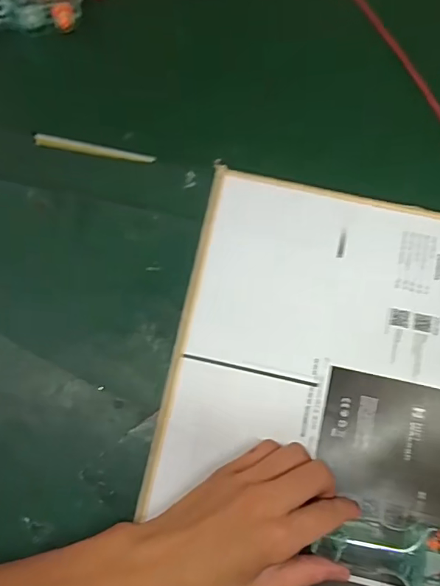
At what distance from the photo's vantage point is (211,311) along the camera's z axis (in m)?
0.371

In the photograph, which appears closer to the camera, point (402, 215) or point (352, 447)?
point (352, 447)

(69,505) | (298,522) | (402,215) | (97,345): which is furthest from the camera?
(402,215)

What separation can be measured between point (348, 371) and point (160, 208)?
0.200m

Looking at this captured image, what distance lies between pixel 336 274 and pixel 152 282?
5.77 inches

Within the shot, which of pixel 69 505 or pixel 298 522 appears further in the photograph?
pixel 69 505

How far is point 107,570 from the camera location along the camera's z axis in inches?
10.65

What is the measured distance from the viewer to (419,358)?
369 millimetres

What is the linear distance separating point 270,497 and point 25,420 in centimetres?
19.4

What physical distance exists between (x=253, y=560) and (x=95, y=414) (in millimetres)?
155

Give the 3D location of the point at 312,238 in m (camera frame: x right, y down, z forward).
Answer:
(0.073, -0.041, 0.397)

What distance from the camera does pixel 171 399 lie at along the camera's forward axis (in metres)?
0.348

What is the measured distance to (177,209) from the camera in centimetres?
40.1

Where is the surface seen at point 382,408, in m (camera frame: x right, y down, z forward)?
(0.122, 0.089, 0.357)

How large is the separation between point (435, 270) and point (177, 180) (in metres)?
0.220

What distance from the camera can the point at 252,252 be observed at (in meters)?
0.390

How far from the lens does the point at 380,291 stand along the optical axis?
0.387 m

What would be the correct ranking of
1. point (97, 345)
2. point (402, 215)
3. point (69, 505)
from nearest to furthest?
point (69, 505) → point (97, 345) → point (402, 215)

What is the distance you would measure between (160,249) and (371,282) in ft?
0.557

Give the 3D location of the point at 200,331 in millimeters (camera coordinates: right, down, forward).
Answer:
(-16, 32, 365)

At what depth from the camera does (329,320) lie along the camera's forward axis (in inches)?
14.94

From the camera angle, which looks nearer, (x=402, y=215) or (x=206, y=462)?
(x=206, y=462)

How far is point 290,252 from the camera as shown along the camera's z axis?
0.394m
